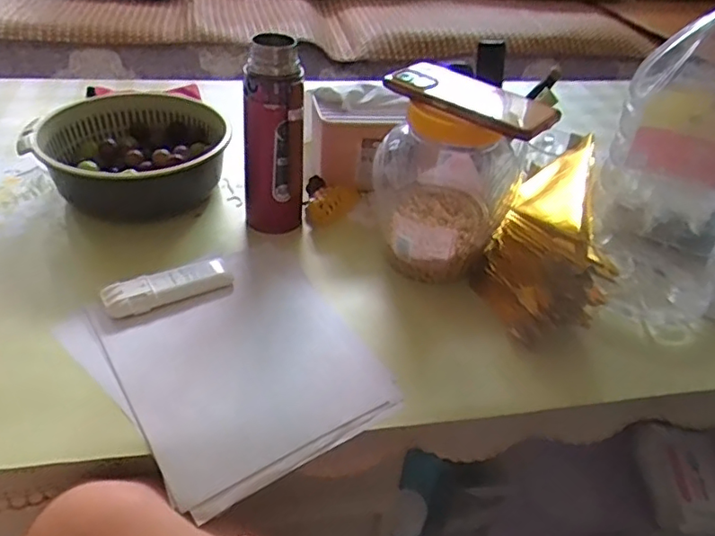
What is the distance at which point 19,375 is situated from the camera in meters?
0.51

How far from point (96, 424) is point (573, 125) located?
94.8 centimetres

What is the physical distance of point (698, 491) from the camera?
34.01 inches

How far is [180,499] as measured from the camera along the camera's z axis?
441 millimetres

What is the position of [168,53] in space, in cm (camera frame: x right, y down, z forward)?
(-45.7, -51.8, 143.6)

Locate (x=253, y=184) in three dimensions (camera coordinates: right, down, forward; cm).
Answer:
(-12.0, -9.6, 68.7)

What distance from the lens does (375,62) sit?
4.980ft

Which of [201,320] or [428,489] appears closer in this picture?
[201,320]

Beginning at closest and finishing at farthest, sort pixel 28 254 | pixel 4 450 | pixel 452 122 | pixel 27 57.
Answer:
1. pixel 4 450
2. pixel 452 122
3. pixel 28 254
4. pixel 27 57

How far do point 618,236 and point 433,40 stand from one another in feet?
3.31

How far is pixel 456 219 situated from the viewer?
0.65 metres

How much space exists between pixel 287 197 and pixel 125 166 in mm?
234

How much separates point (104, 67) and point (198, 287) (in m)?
1.03

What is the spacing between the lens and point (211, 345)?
1.805 ft

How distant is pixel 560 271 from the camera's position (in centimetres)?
56.4

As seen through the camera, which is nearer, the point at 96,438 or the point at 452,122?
the point at 96,438

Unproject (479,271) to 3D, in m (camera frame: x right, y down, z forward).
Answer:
(0.131, 0.003, 0.639)

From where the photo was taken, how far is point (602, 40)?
6.055ft

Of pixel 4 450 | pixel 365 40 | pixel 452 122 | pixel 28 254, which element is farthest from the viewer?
pixel 365 40

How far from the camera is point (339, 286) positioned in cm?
62.9

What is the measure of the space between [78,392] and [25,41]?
3.954ft

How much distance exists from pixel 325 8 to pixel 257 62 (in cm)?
128.6

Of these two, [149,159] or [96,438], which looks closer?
[96,438]
